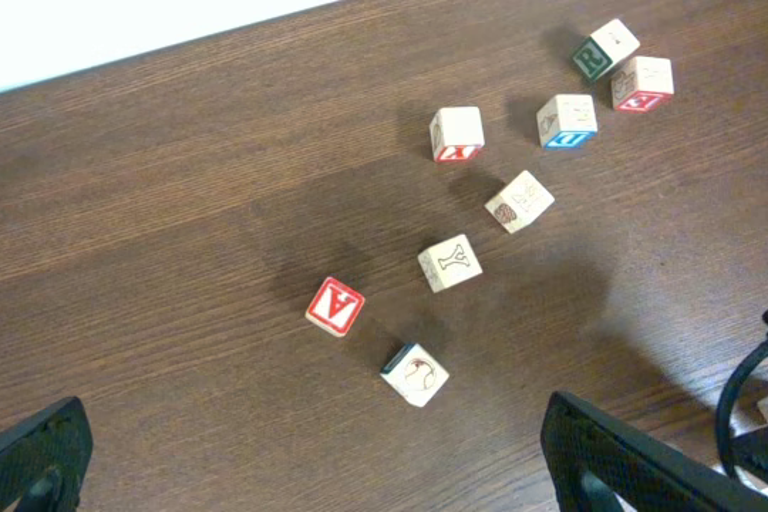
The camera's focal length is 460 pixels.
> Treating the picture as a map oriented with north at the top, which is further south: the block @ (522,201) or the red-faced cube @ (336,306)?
the red-faced cube
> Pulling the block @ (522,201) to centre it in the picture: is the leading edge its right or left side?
left
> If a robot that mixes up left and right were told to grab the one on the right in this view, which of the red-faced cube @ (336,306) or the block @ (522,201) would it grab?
the red-faced cube
